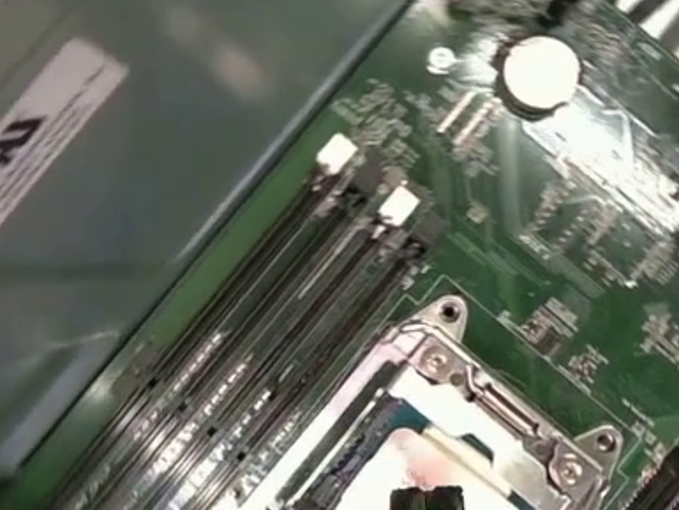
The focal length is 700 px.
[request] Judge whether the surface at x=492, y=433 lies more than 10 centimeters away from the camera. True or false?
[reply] true
